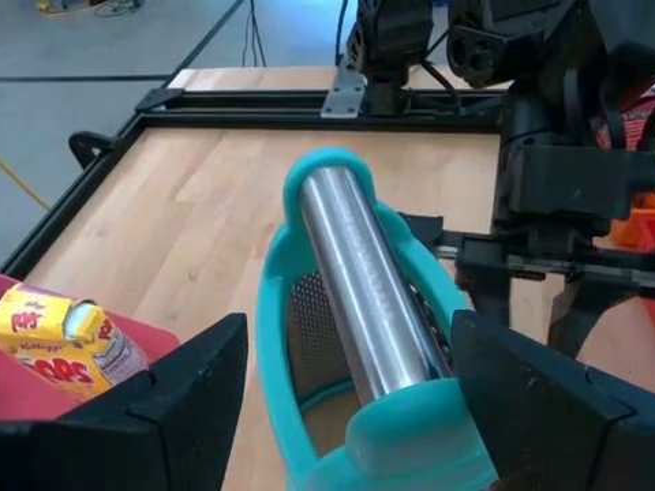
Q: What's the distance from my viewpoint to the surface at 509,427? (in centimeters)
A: The distance between the camera and the surface at 509,427 comes out to 8.2 cm.
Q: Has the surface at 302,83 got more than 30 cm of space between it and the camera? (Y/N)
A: Y.
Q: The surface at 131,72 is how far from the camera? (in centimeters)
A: The range from the camera to the surface at 131,72 is 276.9 cm.
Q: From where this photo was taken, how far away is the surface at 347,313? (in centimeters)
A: From the lens, the surface at 347,313 is about 12.5 cm away.
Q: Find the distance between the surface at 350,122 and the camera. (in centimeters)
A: The surface at 350,122 sits 58.1 cm from the camera.
